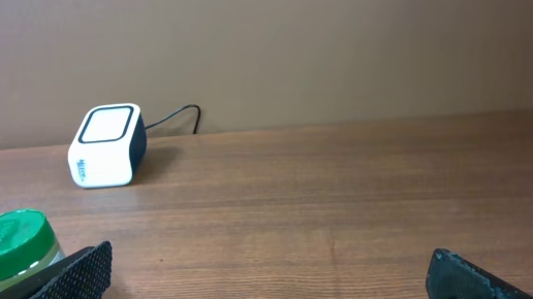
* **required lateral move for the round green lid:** left
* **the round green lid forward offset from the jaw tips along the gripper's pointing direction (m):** 0.135
